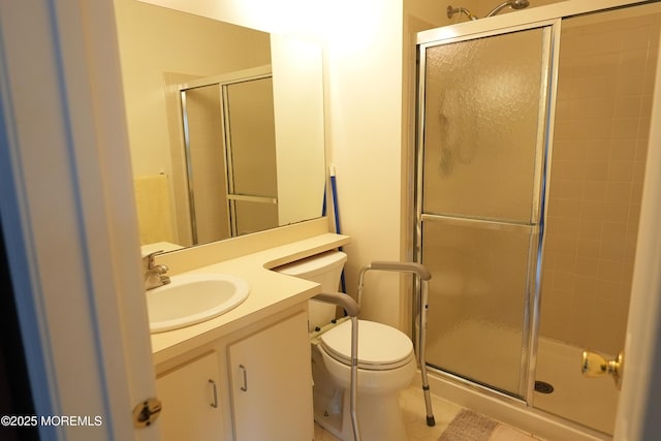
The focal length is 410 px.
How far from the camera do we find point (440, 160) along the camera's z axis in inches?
82.2

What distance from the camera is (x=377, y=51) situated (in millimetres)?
2027

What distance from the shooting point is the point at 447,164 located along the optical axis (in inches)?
81.5

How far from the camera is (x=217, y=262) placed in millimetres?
1823

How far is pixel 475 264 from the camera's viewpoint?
208 centimetres

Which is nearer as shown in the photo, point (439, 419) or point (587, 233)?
point (439, 419)

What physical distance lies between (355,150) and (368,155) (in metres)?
0.08

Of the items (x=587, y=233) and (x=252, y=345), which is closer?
(x=252, y=345)

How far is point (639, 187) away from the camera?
2201mm

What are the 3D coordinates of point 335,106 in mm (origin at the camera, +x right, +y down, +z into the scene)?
(26, -630, 2248)

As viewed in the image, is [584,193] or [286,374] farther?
[584,193]

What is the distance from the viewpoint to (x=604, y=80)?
2.26 m

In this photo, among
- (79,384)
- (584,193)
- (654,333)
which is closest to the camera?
(654,333)

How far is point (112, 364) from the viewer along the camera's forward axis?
508mm

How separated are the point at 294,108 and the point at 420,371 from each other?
1573 mm

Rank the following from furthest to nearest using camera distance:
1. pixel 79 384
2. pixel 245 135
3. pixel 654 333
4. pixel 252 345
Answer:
pixel 245 135 > pixel 252 345 > pixel 79 384 > pixel 654 333

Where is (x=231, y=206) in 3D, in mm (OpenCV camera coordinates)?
(-465, -68, 1909)

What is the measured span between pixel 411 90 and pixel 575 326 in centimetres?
179

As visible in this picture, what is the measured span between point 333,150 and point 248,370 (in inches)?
53.0

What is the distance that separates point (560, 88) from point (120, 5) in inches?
91.2

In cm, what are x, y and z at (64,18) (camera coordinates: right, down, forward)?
(-28, -21, 43)

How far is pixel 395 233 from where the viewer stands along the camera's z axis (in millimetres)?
2121

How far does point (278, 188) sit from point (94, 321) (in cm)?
168
